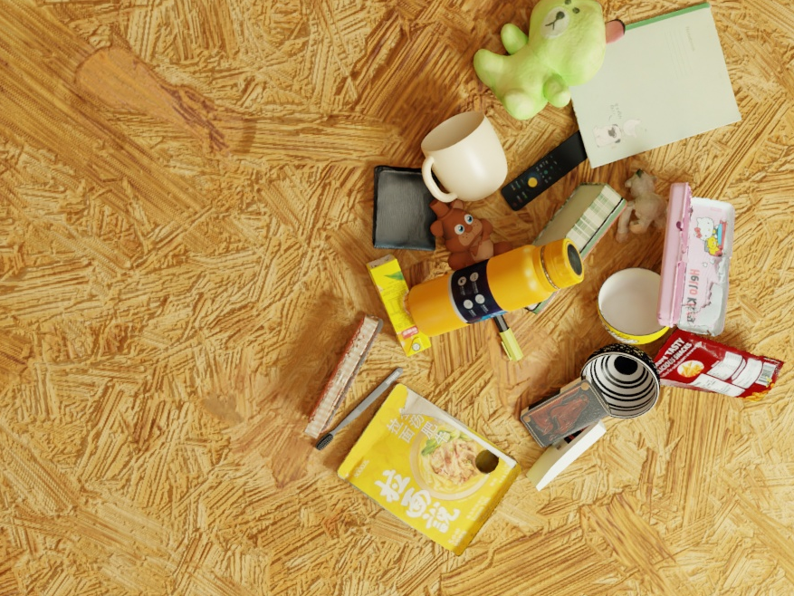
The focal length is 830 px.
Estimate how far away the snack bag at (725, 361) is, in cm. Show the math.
Opposite edges: (657, 352), (771, 387)
True span across the line of sight: about 18.6 cm
Span in pixels = sqrt((771 - 657)^2 + (387 - 352)^2) = 119 px
Depth = focal length * true span / span in pixels = 830 * 18.6 / 119 = 129.7 cm
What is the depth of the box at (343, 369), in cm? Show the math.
Opposite edges: (375, 316), (310, 437)
True span across the line of sight: about 19.0 cm
Span in pixels = sqrt((375 - 310)^2 + (437 - 316)^2) = 137 px
Depth = focal length * true span / span in pixels = 830 * 19.0 / 137 = 115.1 cm
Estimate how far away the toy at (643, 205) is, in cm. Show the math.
Opposite edges: (637, 169), (625, 238)
True span across the line of sight: about 10.4 cm
Span in pixels = sqrt((637 - 625)^2 + (238 - 169)^2) = 70 px
Depth = focal length * true span / span in pixels = 830 * 10.4 / 70 = 123.3 cm
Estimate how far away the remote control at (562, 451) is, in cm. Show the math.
Opposite edges: (531, 482), (601, 420)
True span across the line of sight: about 14.5 cm
Span in pixels = sqrt((601 - 531)^2 + (482 - 420)^2) = 94 px
Depth = focal length * true span / span in pixels = 830 * 14.5 / 94 = 128.0 cm
